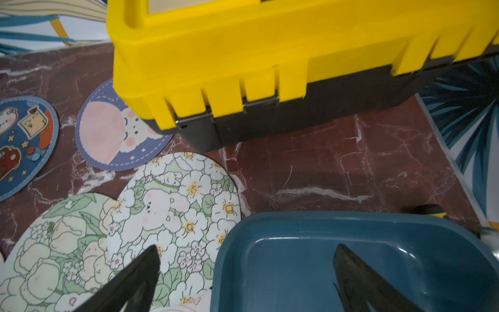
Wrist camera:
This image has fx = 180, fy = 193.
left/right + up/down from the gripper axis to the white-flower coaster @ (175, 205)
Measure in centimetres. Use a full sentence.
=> To center the white-flower coaster @ (175, 205) on the tool axis, the gripper moves 9.9 centimetres left and 8.4 centimetres down.
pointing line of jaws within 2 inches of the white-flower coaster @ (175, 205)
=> No
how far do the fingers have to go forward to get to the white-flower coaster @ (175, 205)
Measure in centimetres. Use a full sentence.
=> Along where the gripper points, the separation between its tips and the white-flower coaster @ (175, 205) is 12.7 centimetres.
